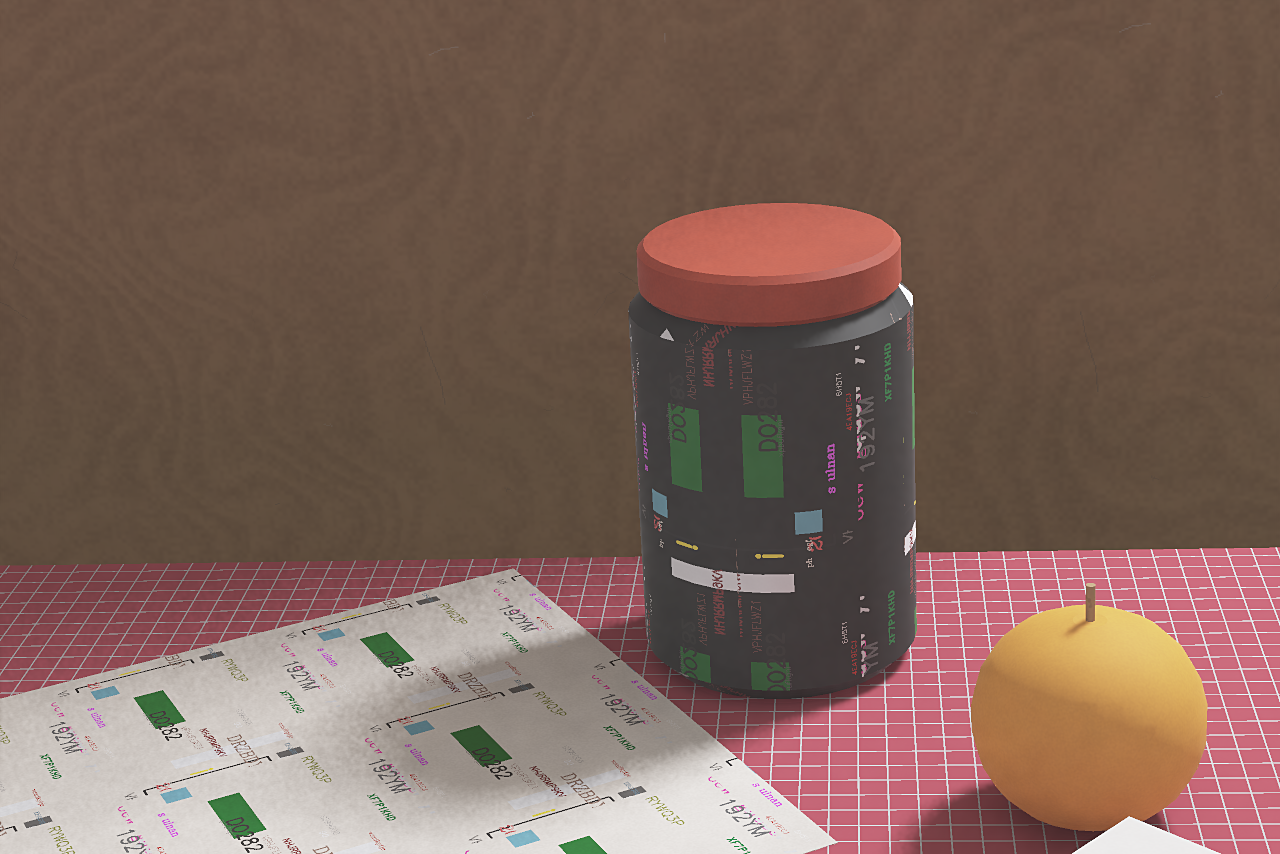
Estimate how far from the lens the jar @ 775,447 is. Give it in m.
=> Approximately 0.689 m
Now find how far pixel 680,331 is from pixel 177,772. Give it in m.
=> Approximately 0.193 m
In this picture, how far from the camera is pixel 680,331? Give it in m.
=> Approximately 0.690 m
